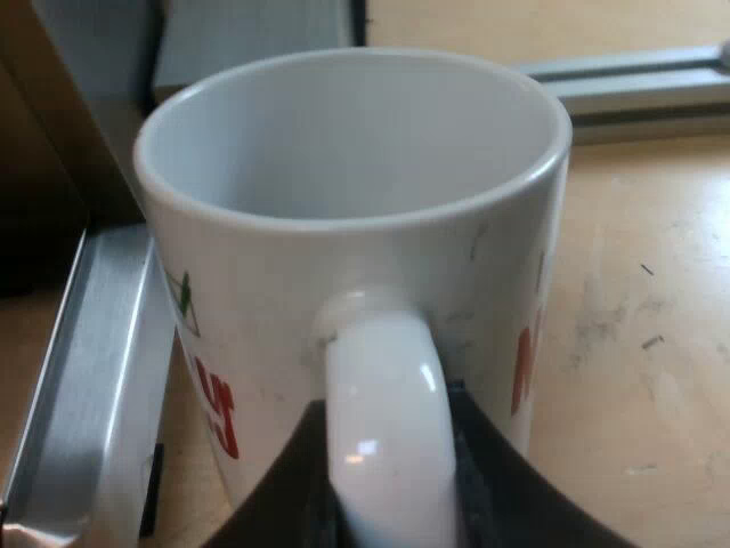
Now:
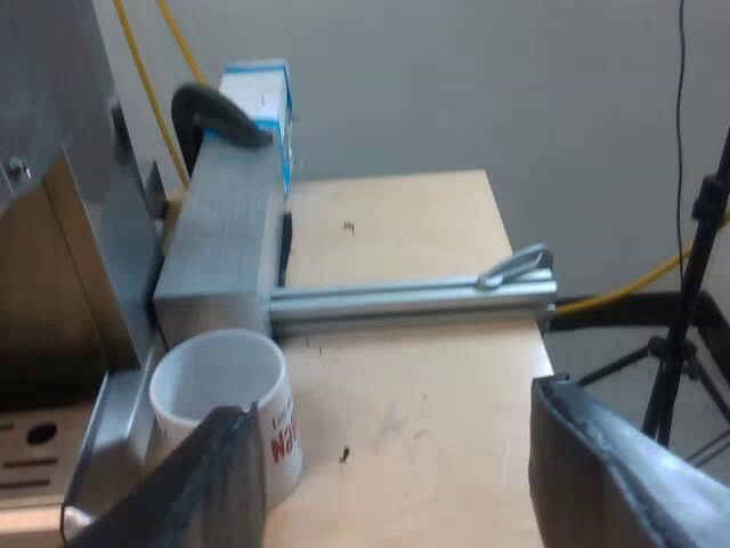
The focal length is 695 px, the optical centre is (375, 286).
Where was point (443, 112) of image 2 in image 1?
out of view
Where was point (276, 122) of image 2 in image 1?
out of view
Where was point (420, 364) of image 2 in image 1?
[626, 209]
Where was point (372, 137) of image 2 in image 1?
out of view
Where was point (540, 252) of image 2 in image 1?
out of view
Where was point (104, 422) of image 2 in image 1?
[81, 328]
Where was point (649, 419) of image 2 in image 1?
out of view
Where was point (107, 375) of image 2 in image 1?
[86, 232]
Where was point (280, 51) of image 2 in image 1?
out of view
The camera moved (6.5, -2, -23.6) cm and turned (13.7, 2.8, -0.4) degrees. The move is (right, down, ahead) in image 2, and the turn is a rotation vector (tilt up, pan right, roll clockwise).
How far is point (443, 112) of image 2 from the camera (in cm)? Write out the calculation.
In image 1: out of view, so can't triangulate
Depth by eye ≈ 139.2 cm
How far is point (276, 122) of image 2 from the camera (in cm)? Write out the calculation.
In image 1: out of view, so can't triangulate
Depth by eye ≈ 76.9 cm
